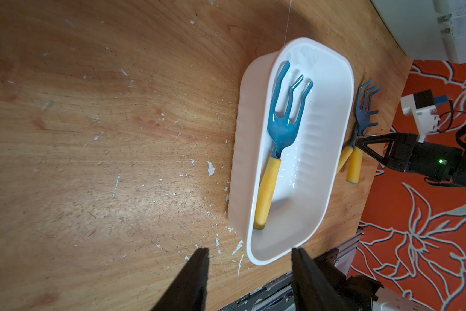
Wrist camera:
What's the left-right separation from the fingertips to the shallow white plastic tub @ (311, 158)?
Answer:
Maybe 10.5 centimetres right.
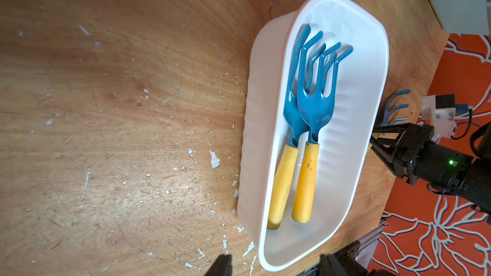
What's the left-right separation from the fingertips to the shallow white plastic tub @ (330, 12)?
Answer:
Maybe 4.8 centimetres right.
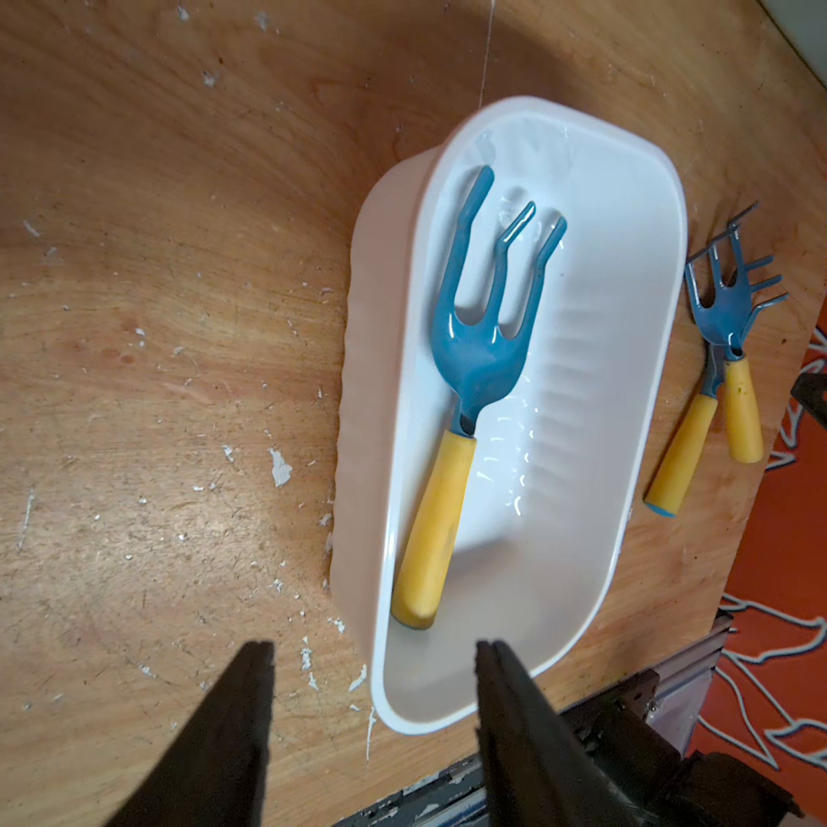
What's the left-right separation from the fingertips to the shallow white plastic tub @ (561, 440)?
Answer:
Maybe 11.6 centimetres right.
